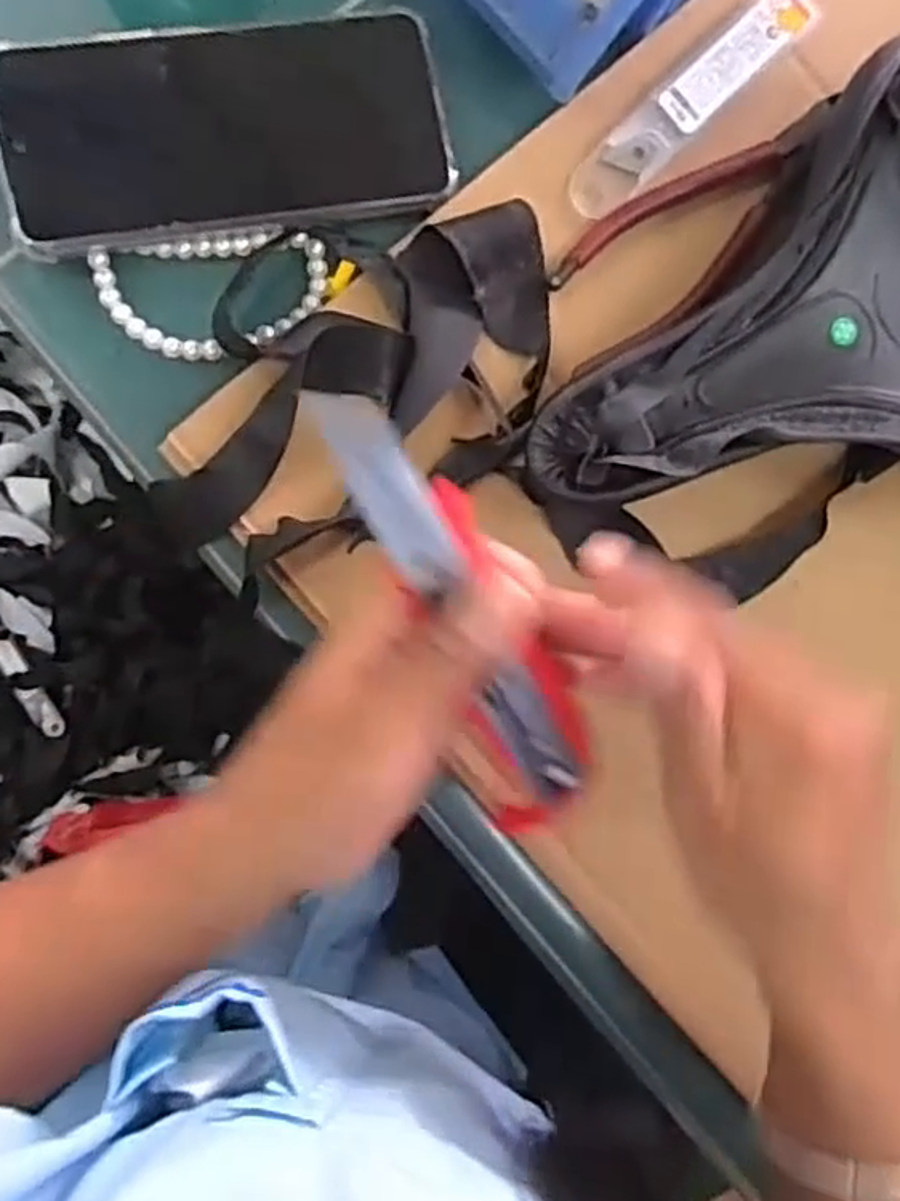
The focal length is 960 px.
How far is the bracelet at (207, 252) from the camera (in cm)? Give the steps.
Edge pixels: (97, 300), (330, 278)
Actual size across the line of sight ≈ 8.9 cm
Size in pixels = sqrt((330 - 97)^2 + (300 - 278)^2) = 234 px
Depth = focal length * actual size / size in pixels = 960 * 8.9 / 234 = 36.5 cm
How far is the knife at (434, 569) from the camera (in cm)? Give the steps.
Edge pixels: (354, 394), (551, 812)
Actual size across the line of sight ≈ 14.2 cm
Size in pixels = sqrt((551 - 354)^2 + (812 - 394)^2) = 462 px
Depth = focal length * actual size / size in pixels = 960 * 14.2 / 462 = 29.5 cm
